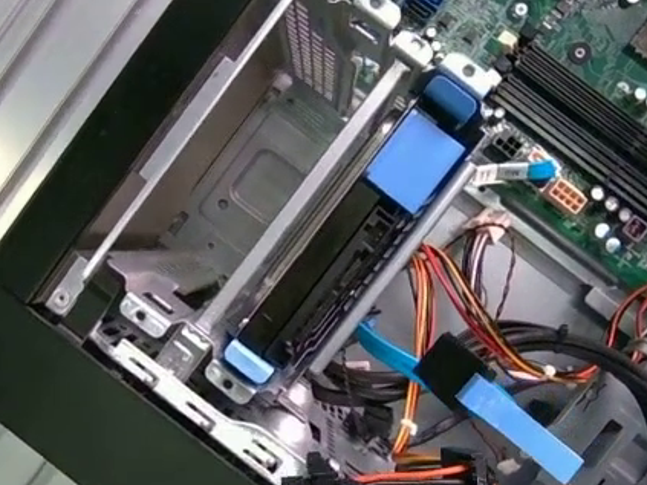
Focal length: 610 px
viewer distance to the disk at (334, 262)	19.8 cm
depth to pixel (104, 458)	17.8 cm
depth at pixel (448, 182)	20.4 cm
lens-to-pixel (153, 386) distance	18.4 cm
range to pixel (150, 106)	17.8 cm
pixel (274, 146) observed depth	34.8 cm
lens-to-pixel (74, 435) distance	17.8 cm
